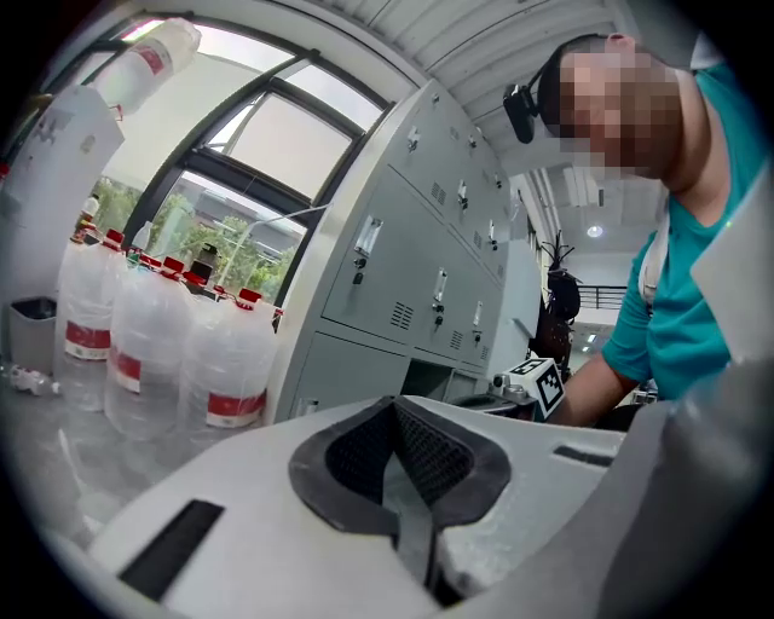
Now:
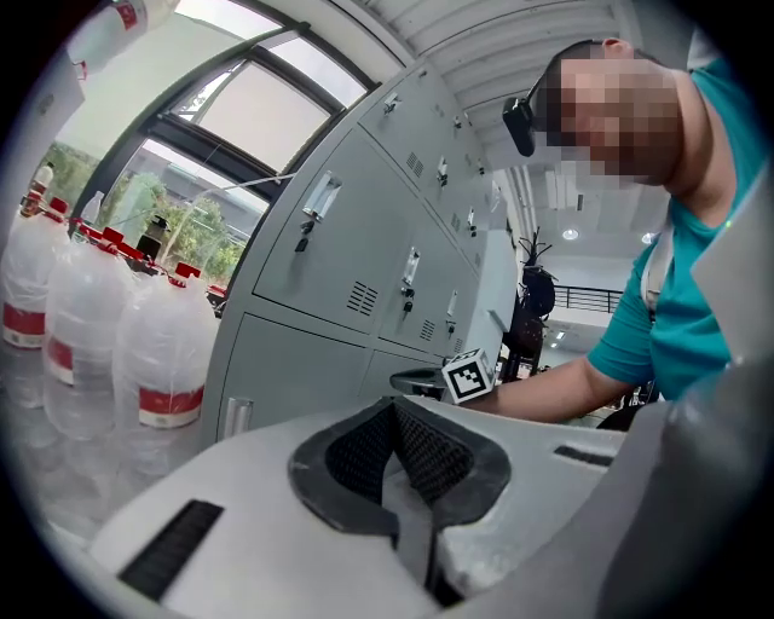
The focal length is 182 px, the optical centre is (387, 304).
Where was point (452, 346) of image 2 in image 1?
[479, 353]
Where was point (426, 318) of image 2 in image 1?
[454, 329]
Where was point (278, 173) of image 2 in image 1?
[312, 201]
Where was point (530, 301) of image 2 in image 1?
[555, 306]
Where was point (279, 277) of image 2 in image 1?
[341, 303]
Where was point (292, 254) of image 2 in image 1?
[350, 285]
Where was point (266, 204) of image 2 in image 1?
[304, 229]
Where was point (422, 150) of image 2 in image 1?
[443, 178]
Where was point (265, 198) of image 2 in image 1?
[302, 224]
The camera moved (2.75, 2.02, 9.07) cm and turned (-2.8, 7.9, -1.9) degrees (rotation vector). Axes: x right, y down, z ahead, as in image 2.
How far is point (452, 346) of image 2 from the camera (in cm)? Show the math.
In image 1: (479, 353)
Lens distortion: small
Corrected for the turn = (479, 353) rotated by (2.8, -7.9, 1.9) degrees = (447, 344)
Shift in x = 447 − 452 = -5 px, too small to triangulate
Depth ≈ 75.5 cm
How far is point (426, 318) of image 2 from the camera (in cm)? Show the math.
In image 1: (454, 329)
Lens distortion: small
Corrected for the turn = (454, 329) rotated by (2.8, -7.9, 1.9) degrees = (426, 321)
Shift in y = 321 − 318 = 3 px, too small to triangulate
Depth ≈ 58.6 cm
